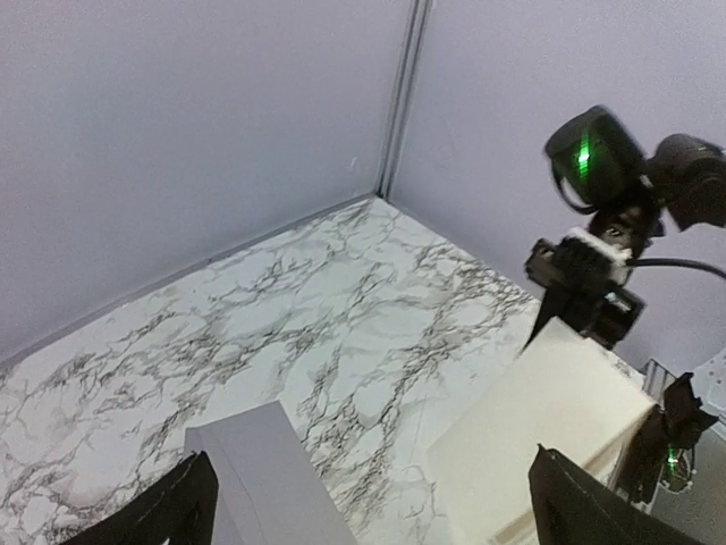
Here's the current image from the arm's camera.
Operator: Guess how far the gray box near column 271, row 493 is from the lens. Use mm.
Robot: 372 millimeters
